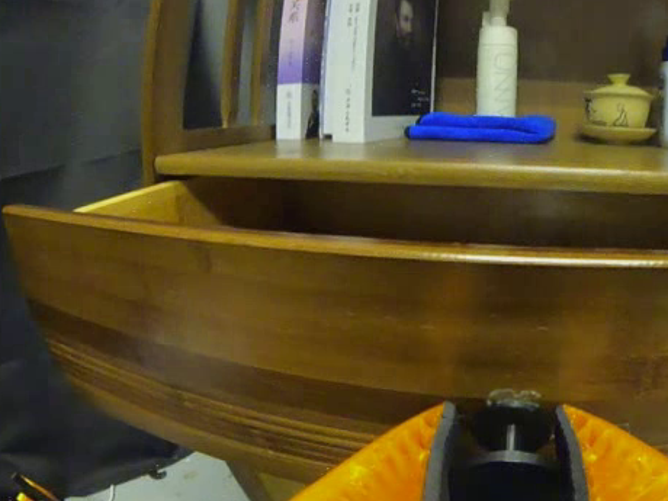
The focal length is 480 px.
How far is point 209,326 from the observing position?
184 mm

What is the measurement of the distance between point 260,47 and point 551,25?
1.208 ft

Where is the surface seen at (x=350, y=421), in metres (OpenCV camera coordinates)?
(0.002, 0.073, 0.170)

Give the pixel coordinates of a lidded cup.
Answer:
(619, 108)

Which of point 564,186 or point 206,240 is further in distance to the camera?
point 564,186

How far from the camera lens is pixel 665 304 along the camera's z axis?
0.114 metres

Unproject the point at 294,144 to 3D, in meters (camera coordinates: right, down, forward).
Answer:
(-0.040, -0.108, 0.428)

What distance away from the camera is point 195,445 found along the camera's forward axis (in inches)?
8.50

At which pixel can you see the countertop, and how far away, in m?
(548,167), 0.247 m

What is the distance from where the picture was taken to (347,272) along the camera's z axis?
15.0 centimetres

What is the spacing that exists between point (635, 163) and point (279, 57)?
0.376 meters

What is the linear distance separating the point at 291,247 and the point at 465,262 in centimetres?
5.7

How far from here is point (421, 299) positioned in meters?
0.143

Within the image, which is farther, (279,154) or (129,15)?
(129,15)

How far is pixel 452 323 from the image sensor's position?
0.465ft

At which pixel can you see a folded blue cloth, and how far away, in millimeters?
(481,128), 432 millimeters

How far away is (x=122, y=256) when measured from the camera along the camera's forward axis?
0.196m

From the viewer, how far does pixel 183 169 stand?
1.105ft

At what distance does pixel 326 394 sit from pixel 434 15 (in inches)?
20.06

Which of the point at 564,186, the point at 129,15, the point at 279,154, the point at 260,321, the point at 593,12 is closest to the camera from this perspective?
the point at 260,321

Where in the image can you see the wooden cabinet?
[519,34]
